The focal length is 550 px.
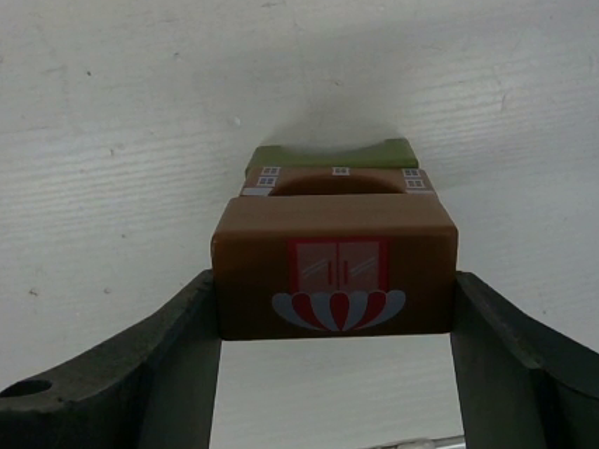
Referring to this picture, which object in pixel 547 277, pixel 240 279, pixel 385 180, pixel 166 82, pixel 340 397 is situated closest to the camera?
pixel 240 279

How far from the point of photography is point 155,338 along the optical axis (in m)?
0.100

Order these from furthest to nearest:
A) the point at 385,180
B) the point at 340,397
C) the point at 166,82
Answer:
the point at 340,397 → the point at 166,82 → the point at 385,180

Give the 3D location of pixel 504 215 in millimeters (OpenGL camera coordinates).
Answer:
(84, 4, -219)

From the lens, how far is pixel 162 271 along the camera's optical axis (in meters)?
0.239

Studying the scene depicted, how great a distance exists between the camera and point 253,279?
137 mm

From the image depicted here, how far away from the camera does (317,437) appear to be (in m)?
0.268

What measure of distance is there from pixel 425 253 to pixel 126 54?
0.448 feet

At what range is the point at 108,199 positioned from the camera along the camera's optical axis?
0.228 metres

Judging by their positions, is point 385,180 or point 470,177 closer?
point 385,180

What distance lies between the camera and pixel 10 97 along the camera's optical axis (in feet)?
0.700

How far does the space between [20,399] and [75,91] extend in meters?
0.166

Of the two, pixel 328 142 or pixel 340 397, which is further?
pixel 340 397

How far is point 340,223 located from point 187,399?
0.171 ft

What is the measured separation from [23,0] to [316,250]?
5.83 inches

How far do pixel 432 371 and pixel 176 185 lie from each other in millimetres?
139

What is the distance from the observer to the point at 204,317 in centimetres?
12.5

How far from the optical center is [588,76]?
19.6 cm

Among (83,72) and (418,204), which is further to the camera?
(83,72)

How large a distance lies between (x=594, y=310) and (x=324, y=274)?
0.160 metres

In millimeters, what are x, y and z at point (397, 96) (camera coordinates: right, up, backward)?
(37, 48, -204)

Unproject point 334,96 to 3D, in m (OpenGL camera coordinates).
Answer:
(0.013, 0.048, -0.205)

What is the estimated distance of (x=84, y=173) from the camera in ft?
0.733
